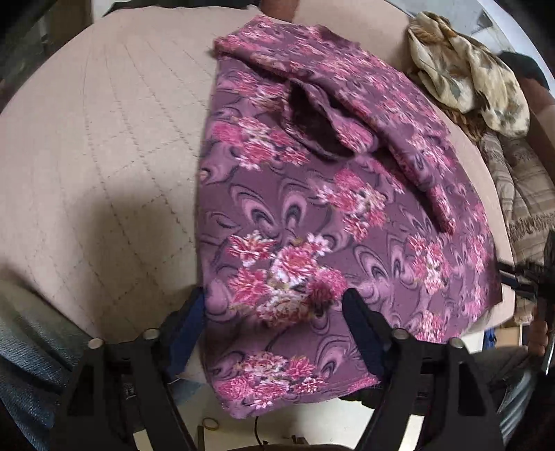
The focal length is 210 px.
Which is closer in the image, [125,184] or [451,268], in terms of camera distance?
[125,184]

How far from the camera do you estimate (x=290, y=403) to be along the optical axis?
9.7 centimetres

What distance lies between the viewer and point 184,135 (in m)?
0.138

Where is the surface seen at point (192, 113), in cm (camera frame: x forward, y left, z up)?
(14.8, 7.0, 9.9)

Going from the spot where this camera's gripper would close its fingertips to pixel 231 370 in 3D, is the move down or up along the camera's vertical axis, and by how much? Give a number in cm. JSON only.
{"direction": "down", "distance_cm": 3.7}

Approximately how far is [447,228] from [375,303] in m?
0.141

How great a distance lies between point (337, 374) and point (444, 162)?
0.322 m

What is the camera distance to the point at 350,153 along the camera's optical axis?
156 millimetres

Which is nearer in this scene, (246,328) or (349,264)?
(246,328)

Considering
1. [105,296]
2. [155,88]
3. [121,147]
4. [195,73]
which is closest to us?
[105,296]

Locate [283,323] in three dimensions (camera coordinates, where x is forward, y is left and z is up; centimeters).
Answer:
(10.9, -0.4, -5.0)

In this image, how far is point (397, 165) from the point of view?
190 millimetres

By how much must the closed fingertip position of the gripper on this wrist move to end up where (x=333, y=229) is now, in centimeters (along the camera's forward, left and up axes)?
(0.6, -3.8, 3.7)

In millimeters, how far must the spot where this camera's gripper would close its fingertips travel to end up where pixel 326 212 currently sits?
60

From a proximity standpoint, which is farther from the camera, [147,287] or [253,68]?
[253,68]

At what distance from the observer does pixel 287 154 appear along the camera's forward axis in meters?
0.147

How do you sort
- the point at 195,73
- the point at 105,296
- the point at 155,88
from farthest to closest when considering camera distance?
the point at 195,73 > the point at 155,88 > the point at 105,296

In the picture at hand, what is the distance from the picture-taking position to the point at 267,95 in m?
0.164

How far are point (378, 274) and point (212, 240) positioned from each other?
4.39 inches

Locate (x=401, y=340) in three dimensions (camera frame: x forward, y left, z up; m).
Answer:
(0.063, -0.048, -0.041)

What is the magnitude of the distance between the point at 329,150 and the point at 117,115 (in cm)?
18.7

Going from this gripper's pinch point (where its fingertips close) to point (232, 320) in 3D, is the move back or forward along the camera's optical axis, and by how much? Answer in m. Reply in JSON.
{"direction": "back", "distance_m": 0.028}

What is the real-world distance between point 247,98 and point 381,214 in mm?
149

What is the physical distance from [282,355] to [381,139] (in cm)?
19.1

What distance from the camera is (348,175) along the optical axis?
0.160 meters

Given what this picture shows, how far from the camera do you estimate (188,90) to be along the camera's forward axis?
15.7 centimetres

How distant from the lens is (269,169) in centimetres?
13.8
